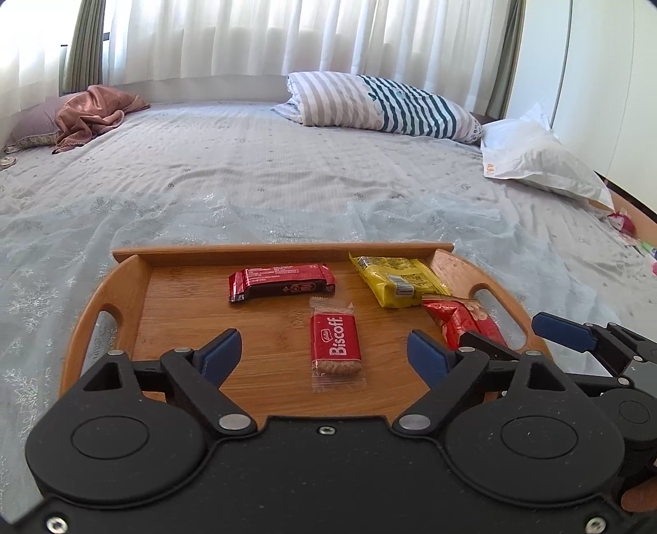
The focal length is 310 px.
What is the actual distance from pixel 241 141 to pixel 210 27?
964mm

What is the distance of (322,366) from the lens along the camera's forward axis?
0.654 ft

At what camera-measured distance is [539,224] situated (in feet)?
1.793

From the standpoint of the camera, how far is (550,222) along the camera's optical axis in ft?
1.928

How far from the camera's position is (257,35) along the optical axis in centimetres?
116.0

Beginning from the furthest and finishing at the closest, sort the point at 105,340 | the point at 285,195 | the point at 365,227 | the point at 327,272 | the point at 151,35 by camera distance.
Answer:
1. the point at 151,35
2. the point at 285,195
3. the point at 365,227
4. the point at 327,272
5. the point at 105,340

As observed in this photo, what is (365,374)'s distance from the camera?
0.206 m

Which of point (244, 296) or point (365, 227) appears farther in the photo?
point (365, 227)

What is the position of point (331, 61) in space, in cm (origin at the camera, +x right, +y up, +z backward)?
(1.8, 98.1, -130.2)

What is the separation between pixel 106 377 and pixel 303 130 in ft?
3.069

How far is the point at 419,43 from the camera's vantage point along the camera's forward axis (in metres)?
1.296

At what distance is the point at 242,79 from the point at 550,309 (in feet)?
5.010

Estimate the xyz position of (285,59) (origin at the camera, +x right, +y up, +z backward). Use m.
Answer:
(-0.205, 0.964, -1.251)

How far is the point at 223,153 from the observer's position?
1.978 ft

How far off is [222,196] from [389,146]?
0.642m

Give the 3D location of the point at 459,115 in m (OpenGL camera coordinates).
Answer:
(0.595, 0.647, -1.182)

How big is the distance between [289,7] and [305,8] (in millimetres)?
80

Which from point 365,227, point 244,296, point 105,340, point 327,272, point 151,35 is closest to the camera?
point 105,340

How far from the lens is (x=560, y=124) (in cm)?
102.3

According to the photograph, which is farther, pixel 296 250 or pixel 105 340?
pixel 296 250

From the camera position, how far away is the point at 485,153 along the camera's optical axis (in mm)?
1047

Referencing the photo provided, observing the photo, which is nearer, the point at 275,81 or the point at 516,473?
the point at 516,473

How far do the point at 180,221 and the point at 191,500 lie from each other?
35.5 centimetres
